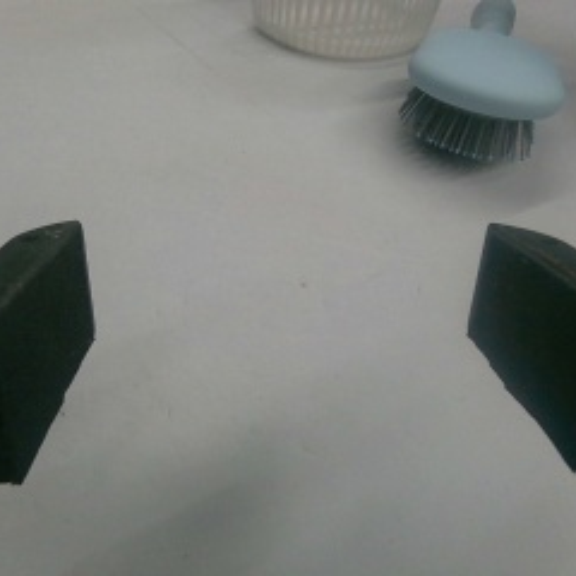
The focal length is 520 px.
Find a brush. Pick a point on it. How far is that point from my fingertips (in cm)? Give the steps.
Where the fingertips would meet: pixel (280, 265), depth ≈ 10.8 cm
Brush: pixel (488, 87), depth ≈ 22.0 cm
Forward = object depth - fingertip depth = 22.0 - 10.8 = 11.2 cm
Right of the fingertips ≈ 9.4 cm
Down from the fingertips ≈ -8.1 cm
Total distance = sqrt(forward^2 + right^2 + down^2) = sqrt(11.2^2 + 9.4^2 + (-8.1)^2) = 16.7 cm
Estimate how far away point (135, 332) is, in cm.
16.2
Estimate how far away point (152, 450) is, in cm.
13.5
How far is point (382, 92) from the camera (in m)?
0.31
